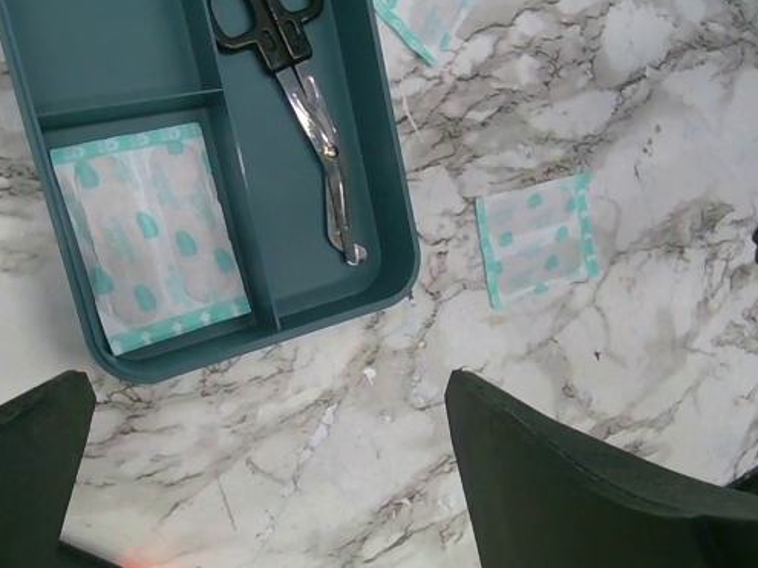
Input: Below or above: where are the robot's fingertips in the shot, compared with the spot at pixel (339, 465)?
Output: above
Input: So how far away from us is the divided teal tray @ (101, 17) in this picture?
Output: 24.6 cm
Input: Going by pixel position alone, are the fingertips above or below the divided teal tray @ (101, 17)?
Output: below
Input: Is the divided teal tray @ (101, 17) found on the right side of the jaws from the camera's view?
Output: no
